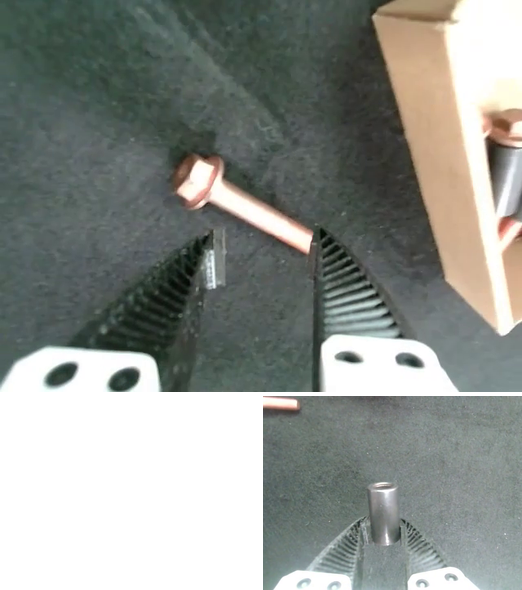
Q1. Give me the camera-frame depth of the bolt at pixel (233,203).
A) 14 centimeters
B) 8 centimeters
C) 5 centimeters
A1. A

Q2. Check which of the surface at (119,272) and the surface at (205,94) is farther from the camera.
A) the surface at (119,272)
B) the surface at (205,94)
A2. A

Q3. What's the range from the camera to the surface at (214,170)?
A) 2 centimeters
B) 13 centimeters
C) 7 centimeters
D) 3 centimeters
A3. B

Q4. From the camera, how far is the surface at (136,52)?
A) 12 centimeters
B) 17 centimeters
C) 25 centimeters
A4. A

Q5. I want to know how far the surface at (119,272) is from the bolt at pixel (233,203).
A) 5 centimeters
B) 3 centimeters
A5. A

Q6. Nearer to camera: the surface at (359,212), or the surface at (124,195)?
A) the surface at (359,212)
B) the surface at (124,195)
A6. B

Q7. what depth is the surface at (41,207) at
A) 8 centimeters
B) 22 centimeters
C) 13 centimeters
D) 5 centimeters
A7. C

